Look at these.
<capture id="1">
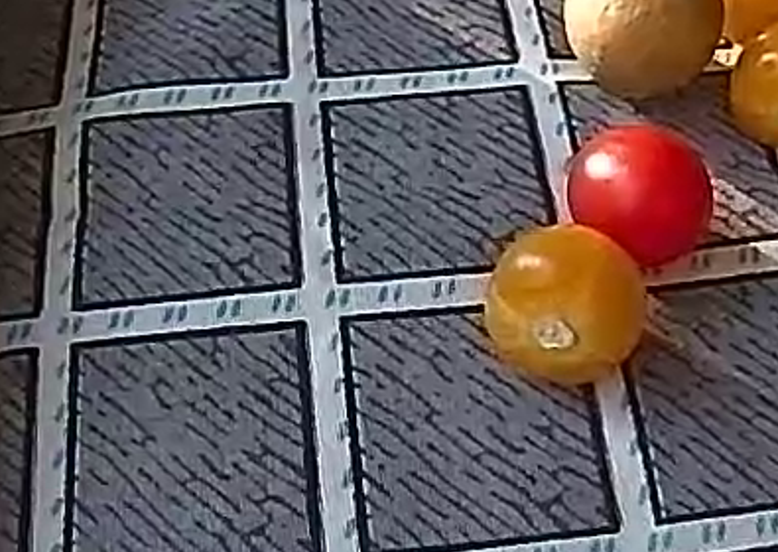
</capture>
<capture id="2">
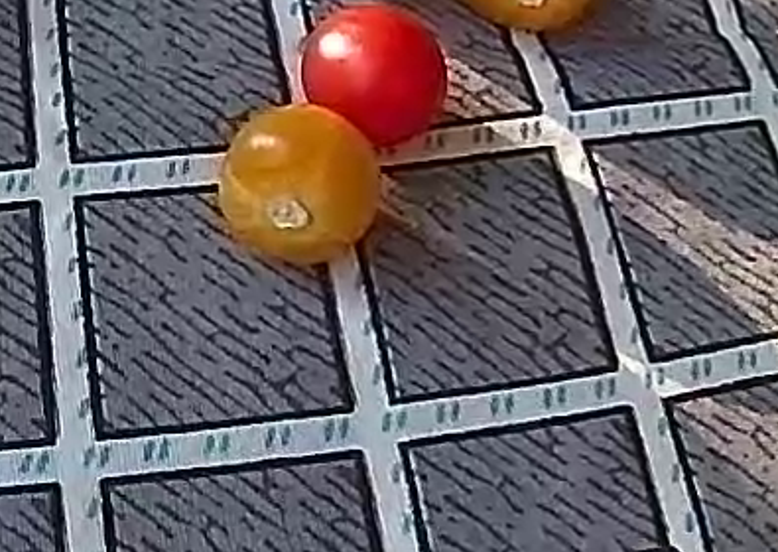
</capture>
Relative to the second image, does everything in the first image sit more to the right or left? right
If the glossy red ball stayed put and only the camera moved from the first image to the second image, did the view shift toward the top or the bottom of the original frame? the bottom
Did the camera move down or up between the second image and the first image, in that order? up
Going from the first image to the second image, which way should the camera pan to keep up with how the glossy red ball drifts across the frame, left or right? left
